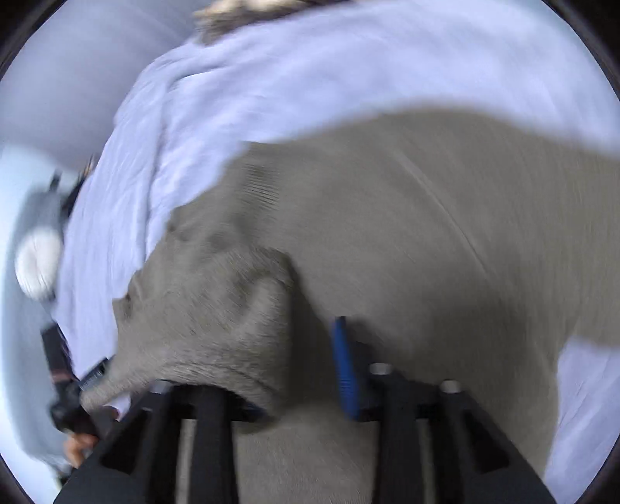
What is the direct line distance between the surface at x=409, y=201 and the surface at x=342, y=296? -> 2.5 inches
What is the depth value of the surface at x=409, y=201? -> 4.7 inches
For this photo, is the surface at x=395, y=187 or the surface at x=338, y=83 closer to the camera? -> The surface at x=395, y=187
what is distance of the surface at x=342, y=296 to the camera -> 5.0 inches
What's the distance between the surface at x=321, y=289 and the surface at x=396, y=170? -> 3.2 inches
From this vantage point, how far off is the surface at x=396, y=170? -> 4.9 inches
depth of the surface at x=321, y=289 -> 5.2 inches
